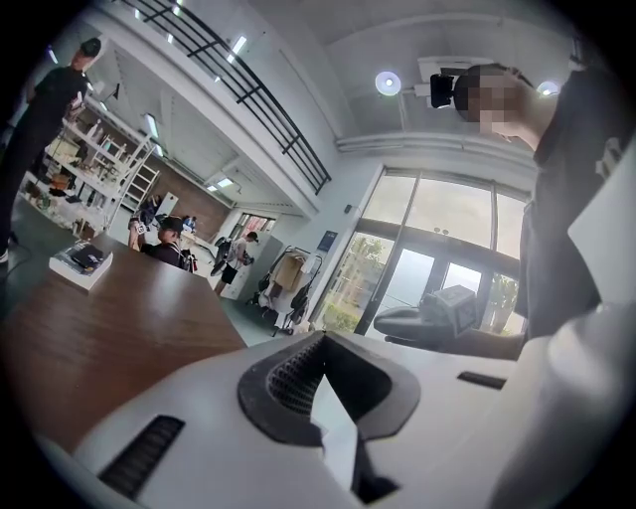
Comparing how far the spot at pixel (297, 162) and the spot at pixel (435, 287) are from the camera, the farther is the spot at pixel (297, 162).
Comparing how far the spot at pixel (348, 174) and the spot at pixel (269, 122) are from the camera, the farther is the spot at pixel (348, 174).
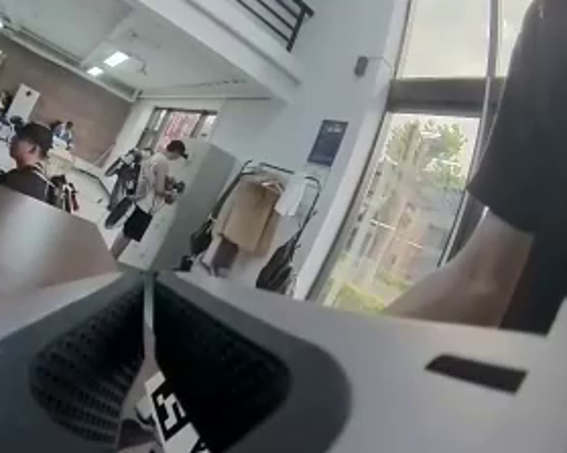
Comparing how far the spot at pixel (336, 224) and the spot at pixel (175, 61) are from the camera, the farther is the spot at pixel (175, 61).
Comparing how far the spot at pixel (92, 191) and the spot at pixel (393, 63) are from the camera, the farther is the spot at pixel (92, 191).
